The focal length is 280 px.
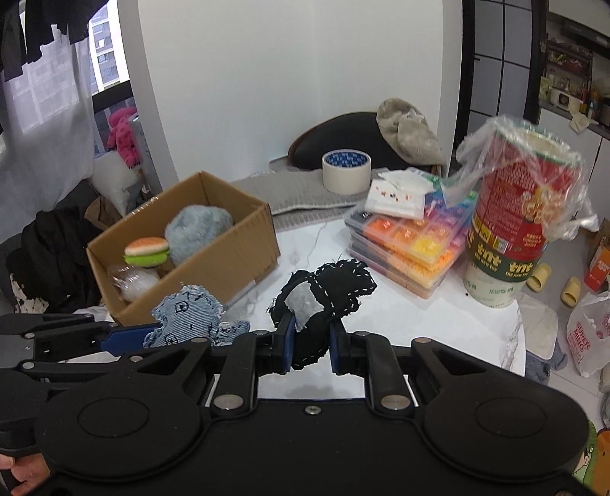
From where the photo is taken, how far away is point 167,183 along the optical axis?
0.815 meters

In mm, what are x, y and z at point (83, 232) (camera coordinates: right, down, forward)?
(-1321, -115, 1235)

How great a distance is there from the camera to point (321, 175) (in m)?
0.523

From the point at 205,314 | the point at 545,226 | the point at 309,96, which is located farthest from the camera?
the point at 309,96

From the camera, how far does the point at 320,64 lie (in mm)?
871

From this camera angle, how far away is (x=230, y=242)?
0.281 m

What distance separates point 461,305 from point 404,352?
263 mm

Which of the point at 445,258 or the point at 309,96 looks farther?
the point at 309,96

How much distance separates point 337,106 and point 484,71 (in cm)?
180.2

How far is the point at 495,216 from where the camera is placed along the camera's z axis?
0.235 m

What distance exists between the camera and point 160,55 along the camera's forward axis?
1.645ft

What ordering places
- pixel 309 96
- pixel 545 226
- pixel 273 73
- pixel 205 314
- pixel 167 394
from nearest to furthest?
1. pixel 167 394
2. pixel 205 314
3. pixel 545 226
4. pixel 273 73
5. pixel 309 96

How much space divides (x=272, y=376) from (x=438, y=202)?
11.76 inches

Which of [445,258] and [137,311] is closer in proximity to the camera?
[137,311]

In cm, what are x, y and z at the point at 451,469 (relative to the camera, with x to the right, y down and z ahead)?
(2.4, 3.7, 3.3)

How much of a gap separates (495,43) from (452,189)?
7.869 ft

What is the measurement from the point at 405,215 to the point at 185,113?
25.24 inches

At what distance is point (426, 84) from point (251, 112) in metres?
0.545

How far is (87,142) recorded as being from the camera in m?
1.238

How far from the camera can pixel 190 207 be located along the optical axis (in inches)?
13.70

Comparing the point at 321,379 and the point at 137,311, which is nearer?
the point at 137,311

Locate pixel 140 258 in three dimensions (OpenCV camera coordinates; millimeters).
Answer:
(-206, 8, 295)

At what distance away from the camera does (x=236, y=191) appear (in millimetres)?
336
